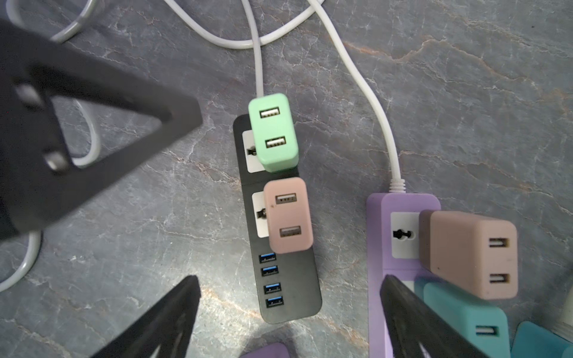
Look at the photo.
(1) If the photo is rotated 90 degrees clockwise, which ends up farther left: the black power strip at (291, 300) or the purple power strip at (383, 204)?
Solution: the black power strip
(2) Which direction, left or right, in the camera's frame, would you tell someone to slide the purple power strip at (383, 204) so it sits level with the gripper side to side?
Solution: left
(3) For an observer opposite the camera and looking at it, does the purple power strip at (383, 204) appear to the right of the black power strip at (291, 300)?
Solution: no
